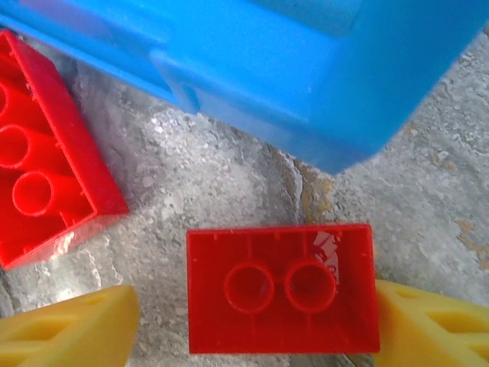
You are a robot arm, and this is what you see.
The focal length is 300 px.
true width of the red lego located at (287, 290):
3.2 centimetres
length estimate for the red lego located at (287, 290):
5.0 centimetres
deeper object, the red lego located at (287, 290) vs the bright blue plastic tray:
the red lego
